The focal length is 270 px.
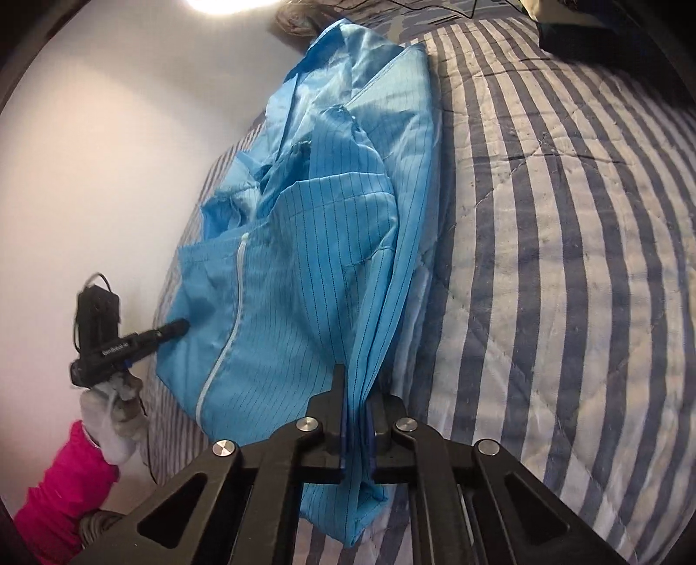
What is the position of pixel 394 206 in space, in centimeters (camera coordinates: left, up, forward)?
(-2.0, 4.2, 12.3)

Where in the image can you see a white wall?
[87,152]

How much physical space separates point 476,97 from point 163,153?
2.181ft

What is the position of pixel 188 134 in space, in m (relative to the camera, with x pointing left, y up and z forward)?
(0.418, 0.409, 0.509)

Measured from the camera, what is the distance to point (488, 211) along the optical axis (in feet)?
0.354

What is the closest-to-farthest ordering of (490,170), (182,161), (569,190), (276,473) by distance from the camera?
(276,473) → (569,190) → (490,170) → (182,161)

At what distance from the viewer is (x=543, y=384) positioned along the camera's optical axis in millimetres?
74

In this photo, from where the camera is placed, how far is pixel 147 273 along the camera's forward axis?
1.505ft

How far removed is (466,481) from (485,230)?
98 mm

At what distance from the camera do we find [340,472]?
0.064 metres

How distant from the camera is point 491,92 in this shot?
0.405ft

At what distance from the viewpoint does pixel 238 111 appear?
0.612 m

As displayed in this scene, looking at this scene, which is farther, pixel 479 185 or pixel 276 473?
pixel 479 185

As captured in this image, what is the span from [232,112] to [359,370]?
823 millimetres

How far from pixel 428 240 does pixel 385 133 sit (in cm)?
8.0

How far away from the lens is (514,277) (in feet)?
0.305

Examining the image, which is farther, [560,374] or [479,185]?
[479,185]

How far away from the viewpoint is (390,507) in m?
0.093
